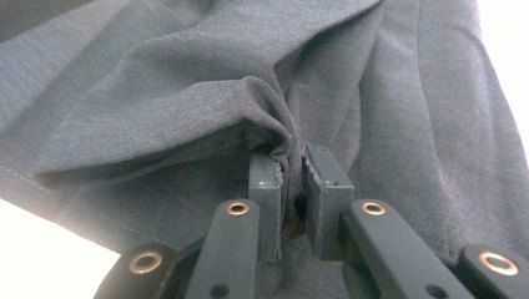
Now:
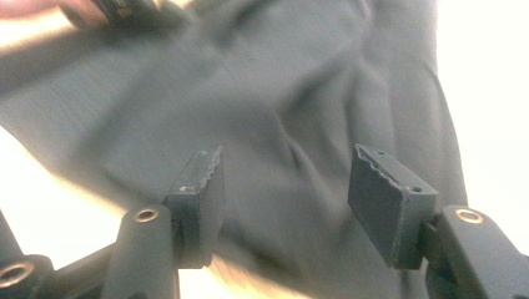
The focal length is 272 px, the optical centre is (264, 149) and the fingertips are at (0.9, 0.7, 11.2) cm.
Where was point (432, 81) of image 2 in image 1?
[477, 52]
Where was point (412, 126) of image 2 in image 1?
[449, 106]
